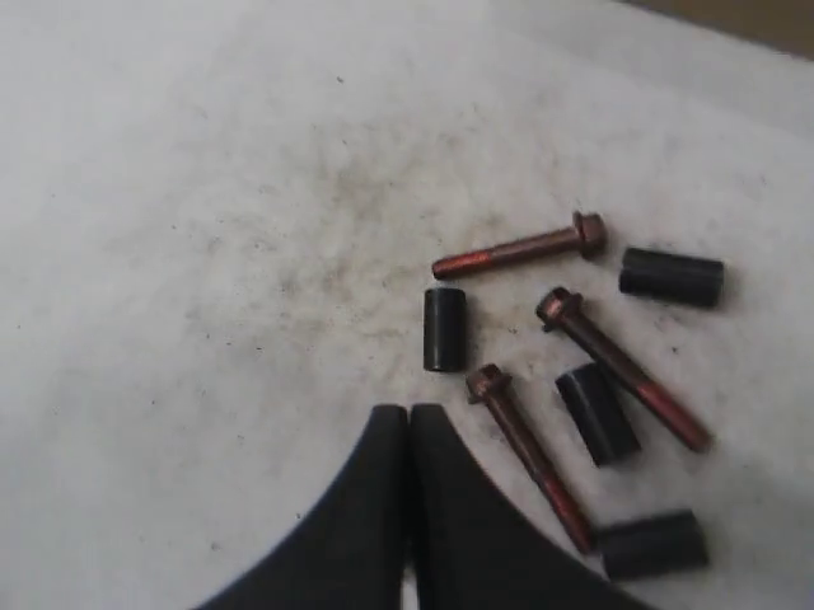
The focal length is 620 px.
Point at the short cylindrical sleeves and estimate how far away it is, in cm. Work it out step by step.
Location: (444, 328)
Edges: (445, 287), (445, 372)
Apparent size = 372 - 287 = 85 px
Real size ≈ 3.5 cm
Distance from the camera = focal length × real size / apparent size = 620 × 3.5 / 85 = 25.5 cm
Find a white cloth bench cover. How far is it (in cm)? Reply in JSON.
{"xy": [192, 191], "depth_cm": 34.8}
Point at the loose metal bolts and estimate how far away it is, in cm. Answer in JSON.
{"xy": [522, 249], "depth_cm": 25.5}
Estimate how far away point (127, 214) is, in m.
0.364
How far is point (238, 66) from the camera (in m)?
0.356
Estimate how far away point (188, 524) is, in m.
0.299
